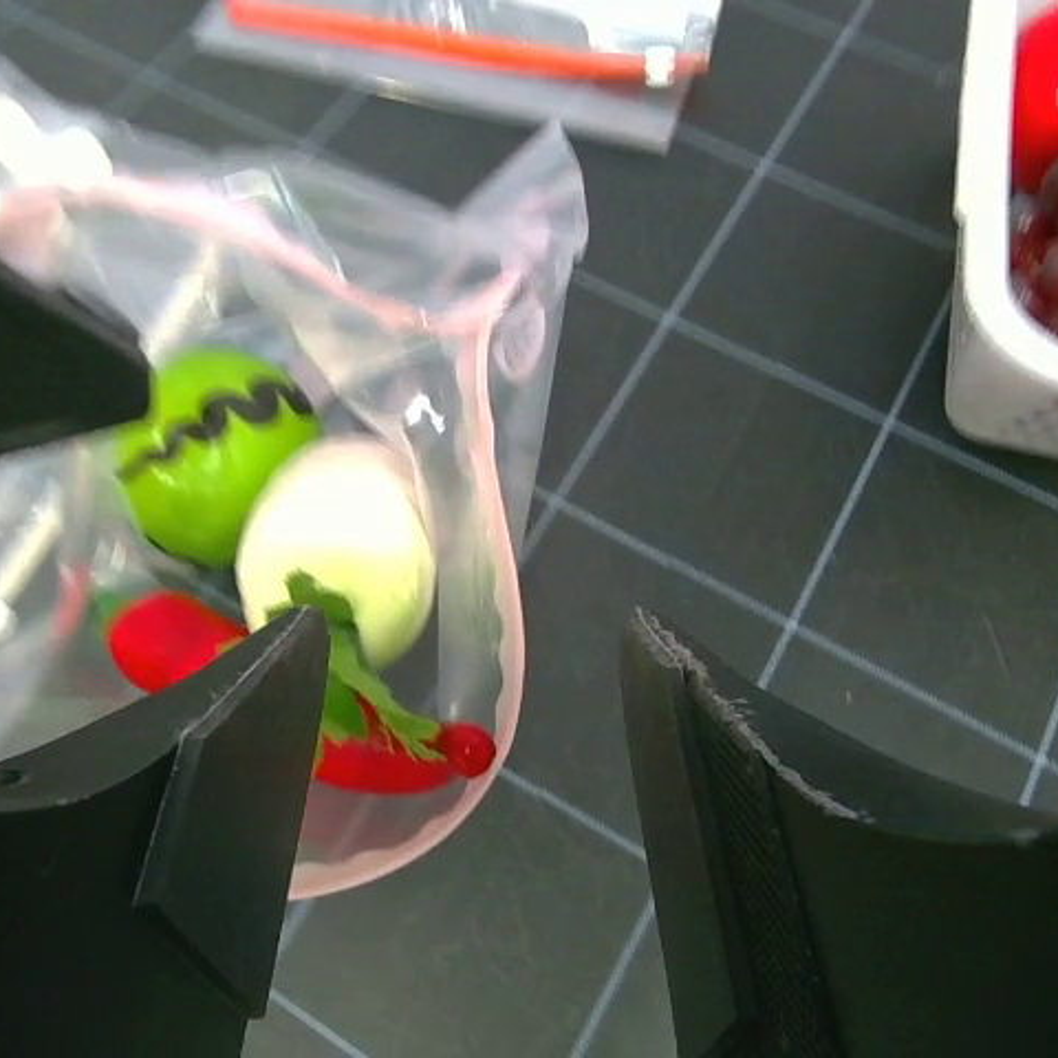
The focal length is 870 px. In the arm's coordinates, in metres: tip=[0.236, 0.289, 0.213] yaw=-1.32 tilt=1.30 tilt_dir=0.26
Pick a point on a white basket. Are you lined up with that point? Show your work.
White basket: pixel (1019, 373)
Where the gripper would land if lowered vertically: (501, 786)
Gap right in the image ~ 0.171 m
Gap up in the image ~ 0.114 m
Image right, in the arm's axes = (cos(yaw), sin(yaw)) = (cos(-1.32), sin(-1.32)) = (0.248, -0.969)
Image up, in the arm's axes = (-sin(yaw), cos(yaw)) = (0.969, 0.248)
Move = gap right * image right + gap up * image up = 0.171 * (0.248, -0.969) + 0.114 * (0.969, 0.248) = (0.153, -0.137) m
Target = tip + move = (0.236, 0.289) + (0.153, -0.137) = (0.389, 0.152) m
Length of the move = sqrt(0.153**2 + (-0.137)**2) = 0.205 m
Lined up (within 0.02 m)? 0.205 >= 0.02, so no
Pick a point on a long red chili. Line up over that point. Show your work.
Long red chili: pixel (162, 633)
Where the gripper would land if lowered vertically: (501, 786)
Gap right in the image ~ -0.101 m
Gap up in the image ~ 0.033 m
Image right, in the arm's axes = (cos(yaw), sin(yaw)) = (cos(-1.32), sin(-1.32)) = (0.248, -0.969)
Image up, in the arm's axes = (-sin(yaw), cos(yaw)) = (0.969, 0.248)
Move = gap right * image right + gap up * image up = -0.101 * (0.248, -0.969) + 0.033 * (0.969, 0.248) = (0.007, 0.106) m
Target = tip + move = (0.236, 0.289) + (0.007, 0.106) = (0.243, 0.395) m
Length of the move = sqrt(0.007**2 + 0.106**2) = 0.106 m
Already lined up (within 0.02 m)? 0.106 >= 0.02, so no
